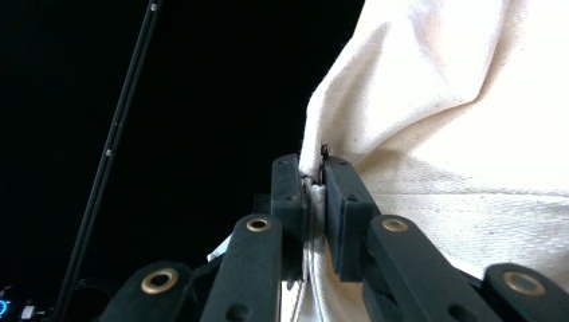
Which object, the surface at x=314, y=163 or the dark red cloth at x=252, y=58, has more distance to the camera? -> not in the image
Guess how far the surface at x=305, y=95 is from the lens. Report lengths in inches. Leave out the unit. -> 44.6
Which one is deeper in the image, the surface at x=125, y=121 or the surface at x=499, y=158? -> surface at x=125, y=121
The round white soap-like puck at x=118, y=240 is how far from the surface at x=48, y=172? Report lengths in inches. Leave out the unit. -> not in this picture
